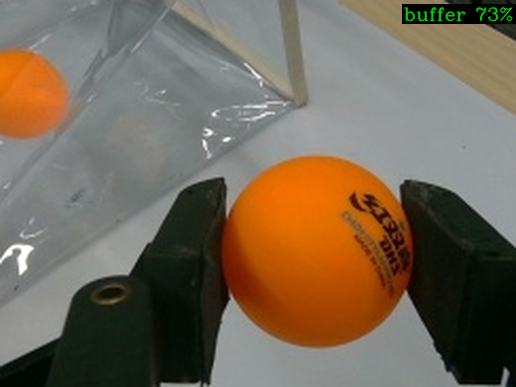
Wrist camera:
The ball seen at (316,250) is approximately 3 cm in width.
